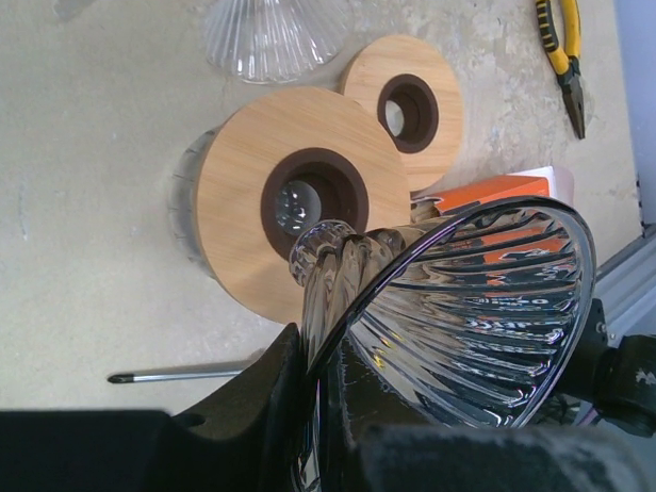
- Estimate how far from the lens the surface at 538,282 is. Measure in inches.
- Close to 6.4 in.
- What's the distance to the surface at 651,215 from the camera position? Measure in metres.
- The camera is 0.641 m from the surface at 651,215.
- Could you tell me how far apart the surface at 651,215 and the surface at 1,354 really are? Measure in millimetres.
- ~762 mm
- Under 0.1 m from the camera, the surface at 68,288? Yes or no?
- No.
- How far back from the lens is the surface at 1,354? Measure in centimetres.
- 26.0 cm or so.
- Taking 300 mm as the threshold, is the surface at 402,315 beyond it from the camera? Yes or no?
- No.
